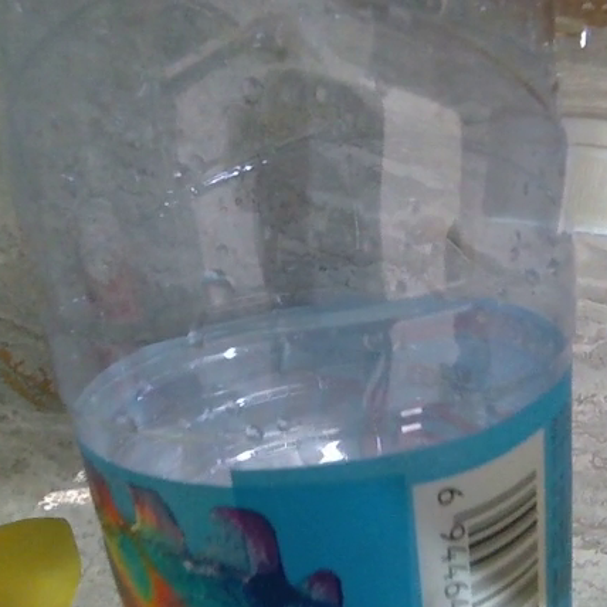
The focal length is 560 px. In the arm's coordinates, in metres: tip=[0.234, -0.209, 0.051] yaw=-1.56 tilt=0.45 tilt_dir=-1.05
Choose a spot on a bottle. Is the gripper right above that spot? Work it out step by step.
Bottle: pixel (299, 241)
Where the gripper would land: (283, 459)
Offset right in the image ≈ 0.005 m
Offset up in the image ≈ 0.049 m
Image right, in the arm's axes = (cos(yaw), sin(yaw)) = (cos(-1.56), sin(-1.56)) = (0.011, -1.000)
Image up, in the arm's axes = (-sin(yaw), cos(yaw)) = (1.000, 0.011)
Move = offset right × image right + offset up × image up = 0.005 × (0.011, -1.000) + 0.049 × (1.000, 0.011) = (0.049, -0.004) m
Target = tip + move = (0.234, -0.209) + (0.049, -0.004) = (0.283, -0.213) m
Length of the move = √(0.049² + (-0.004)²) = 0.049 m
Lined up (within 0.02 m)? 0.049 ≥ 0.02, so no
